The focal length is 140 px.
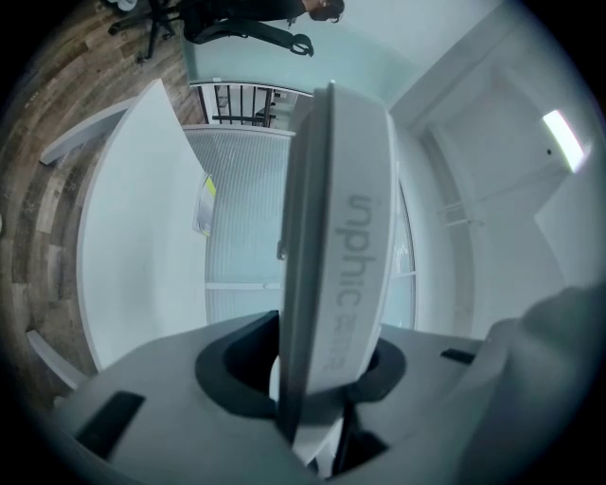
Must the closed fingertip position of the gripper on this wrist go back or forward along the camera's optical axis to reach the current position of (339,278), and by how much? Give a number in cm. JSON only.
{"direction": "back", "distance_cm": 6.7}

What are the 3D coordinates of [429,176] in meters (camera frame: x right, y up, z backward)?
(1.717, 0.899, -1.458)

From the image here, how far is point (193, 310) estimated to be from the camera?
1.619 ft

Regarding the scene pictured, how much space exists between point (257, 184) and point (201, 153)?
1.333 feet

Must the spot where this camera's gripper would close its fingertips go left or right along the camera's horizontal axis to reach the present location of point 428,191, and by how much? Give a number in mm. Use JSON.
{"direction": "right", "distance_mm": 1539}

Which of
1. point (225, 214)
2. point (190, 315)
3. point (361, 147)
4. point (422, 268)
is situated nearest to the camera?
point (361, 147)

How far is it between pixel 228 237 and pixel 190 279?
0.275 m

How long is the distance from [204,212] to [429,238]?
6.282 ft

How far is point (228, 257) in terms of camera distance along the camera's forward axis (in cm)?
67.0

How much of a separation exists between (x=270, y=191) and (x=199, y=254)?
0.494 m

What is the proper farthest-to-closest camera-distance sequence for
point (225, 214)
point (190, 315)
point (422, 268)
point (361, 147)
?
point (422, 268) → point (225, 214) → point (190, 315) → point (361, 147)

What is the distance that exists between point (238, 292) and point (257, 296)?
0.322ft

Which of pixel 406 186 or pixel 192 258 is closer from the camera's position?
pixel 192 258

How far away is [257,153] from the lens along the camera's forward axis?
2.540 ft

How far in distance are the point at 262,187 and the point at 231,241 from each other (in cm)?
34.7

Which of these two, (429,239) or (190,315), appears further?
(429,239)

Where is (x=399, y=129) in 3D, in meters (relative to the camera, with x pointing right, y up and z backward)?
(1.330, 1.572, -1.439)

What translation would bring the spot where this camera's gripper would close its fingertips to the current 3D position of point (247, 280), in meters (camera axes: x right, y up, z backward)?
(-0.288, -0.140, -0.575)

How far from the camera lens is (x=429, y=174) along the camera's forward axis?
4.825 feet

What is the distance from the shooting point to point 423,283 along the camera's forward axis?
1.112 m

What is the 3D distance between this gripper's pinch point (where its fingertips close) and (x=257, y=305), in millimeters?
672

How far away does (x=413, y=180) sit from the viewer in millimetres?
1280

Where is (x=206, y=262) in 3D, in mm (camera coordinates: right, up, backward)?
(-476, -100, -629)

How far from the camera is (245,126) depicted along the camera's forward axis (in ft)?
2.454

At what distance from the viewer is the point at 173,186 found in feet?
1.086

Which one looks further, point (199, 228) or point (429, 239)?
point (429, 239)

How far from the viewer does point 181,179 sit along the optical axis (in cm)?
36.3
